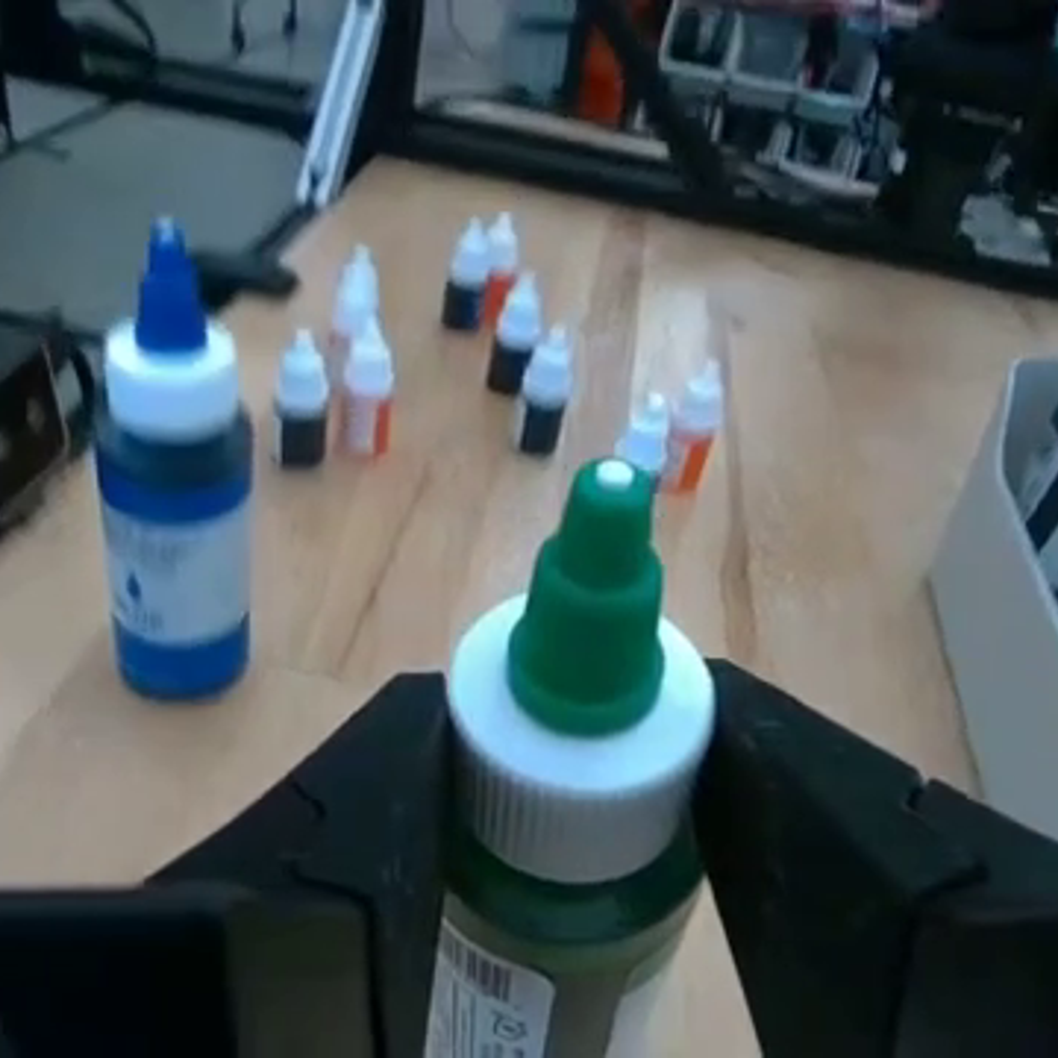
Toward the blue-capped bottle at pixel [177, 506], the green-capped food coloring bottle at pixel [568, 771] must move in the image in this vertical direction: up.
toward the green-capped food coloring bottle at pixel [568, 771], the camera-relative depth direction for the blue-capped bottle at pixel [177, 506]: closer
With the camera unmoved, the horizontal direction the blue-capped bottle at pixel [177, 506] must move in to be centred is right.
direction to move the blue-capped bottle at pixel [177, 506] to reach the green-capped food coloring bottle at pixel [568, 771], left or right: right
